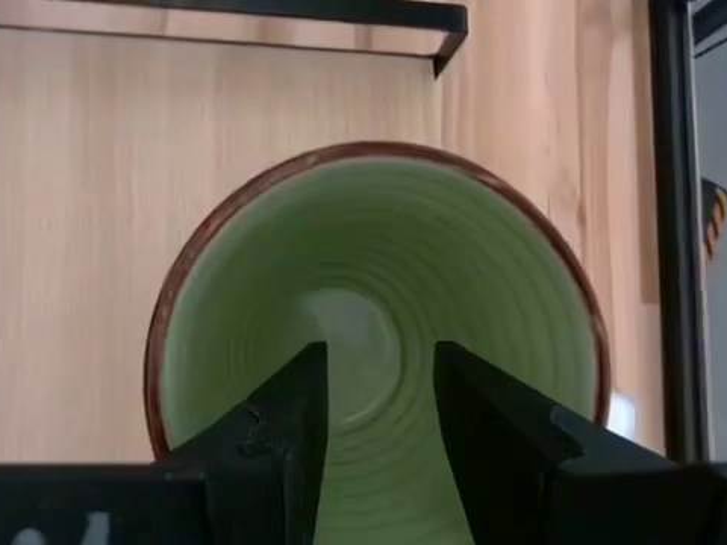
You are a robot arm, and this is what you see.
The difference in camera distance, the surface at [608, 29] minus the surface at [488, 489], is 337 mm.
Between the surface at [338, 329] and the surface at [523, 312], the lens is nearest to the surface at [523, 312].
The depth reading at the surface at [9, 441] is 166 mm.
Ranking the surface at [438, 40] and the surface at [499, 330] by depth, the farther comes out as the surface at [438, 40].
